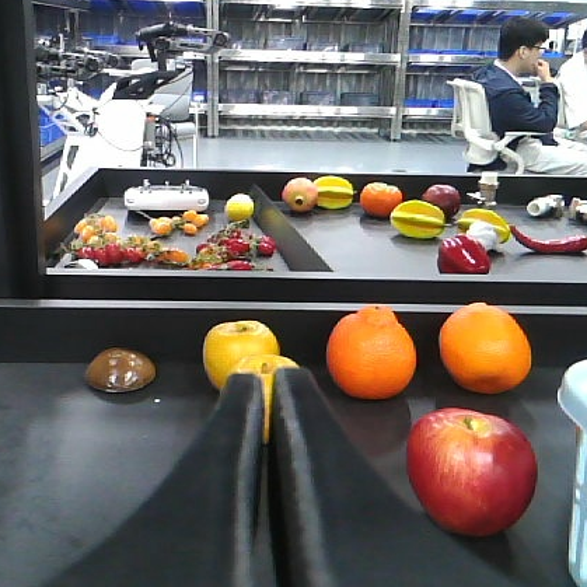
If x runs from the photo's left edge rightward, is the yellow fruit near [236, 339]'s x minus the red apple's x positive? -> No
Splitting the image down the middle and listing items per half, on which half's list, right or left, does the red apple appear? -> Right
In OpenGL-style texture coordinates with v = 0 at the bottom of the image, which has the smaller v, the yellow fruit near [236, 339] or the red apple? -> The red apple
